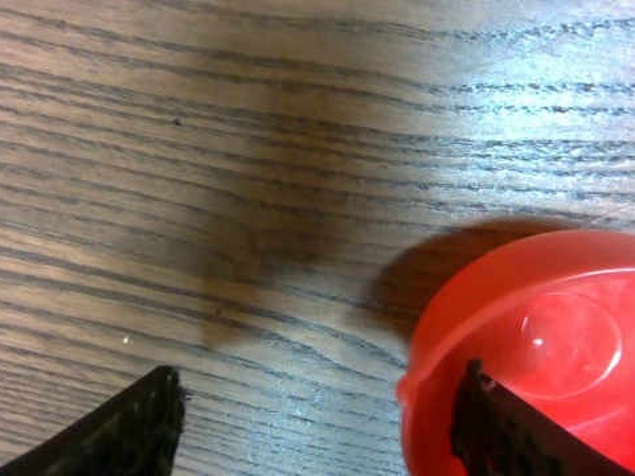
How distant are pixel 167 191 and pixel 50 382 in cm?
6.7

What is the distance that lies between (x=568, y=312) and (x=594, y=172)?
30 mm

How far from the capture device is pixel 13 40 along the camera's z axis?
0.321ft

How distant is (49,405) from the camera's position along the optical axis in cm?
12.1

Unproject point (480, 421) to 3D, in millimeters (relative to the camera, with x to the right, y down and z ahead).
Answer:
(31, 35, 81)

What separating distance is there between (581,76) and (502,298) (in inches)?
1.86

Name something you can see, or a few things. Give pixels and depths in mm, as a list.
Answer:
- red scoop (589, 345): 91 mm

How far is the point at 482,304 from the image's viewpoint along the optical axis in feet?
0.258

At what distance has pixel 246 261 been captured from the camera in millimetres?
102

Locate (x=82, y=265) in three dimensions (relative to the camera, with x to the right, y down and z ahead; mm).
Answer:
(-59, 7, 109)

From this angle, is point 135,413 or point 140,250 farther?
point 140,250

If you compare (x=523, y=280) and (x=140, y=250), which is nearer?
(x=523, y=280)

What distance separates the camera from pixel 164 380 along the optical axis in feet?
0.282

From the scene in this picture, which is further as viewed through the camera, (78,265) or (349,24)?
(78,265)

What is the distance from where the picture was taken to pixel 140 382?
82 mm

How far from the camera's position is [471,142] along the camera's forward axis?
8.9 centimetres

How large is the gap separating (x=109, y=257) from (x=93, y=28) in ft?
0.172

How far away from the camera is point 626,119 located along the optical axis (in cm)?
8.4
